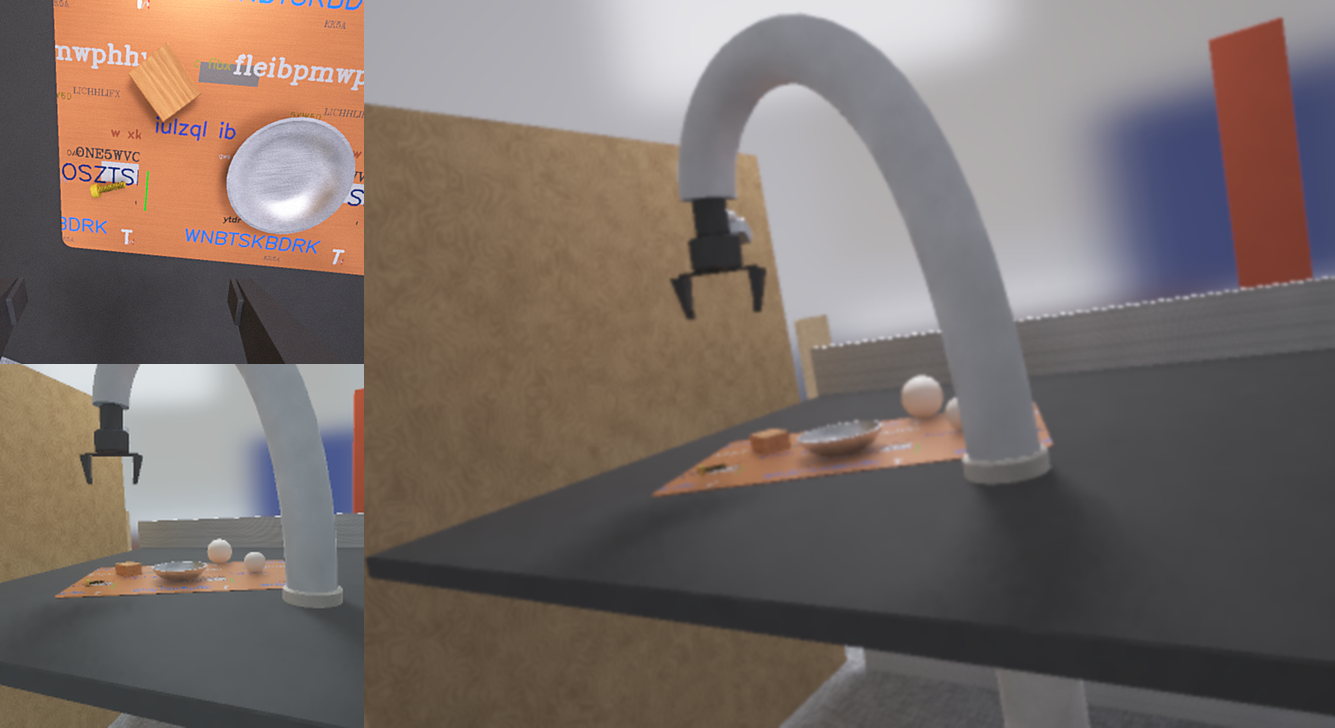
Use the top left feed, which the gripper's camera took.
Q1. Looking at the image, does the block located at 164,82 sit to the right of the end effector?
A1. yes

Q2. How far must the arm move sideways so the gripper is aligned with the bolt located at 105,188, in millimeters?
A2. left 38 mm

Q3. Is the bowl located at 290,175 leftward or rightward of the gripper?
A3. right

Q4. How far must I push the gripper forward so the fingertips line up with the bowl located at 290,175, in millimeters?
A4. 203 mm

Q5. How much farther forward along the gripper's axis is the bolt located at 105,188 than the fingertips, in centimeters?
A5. 20.6 cm

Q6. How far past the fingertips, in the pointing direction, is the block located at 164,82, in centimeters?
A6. 18.7 cm

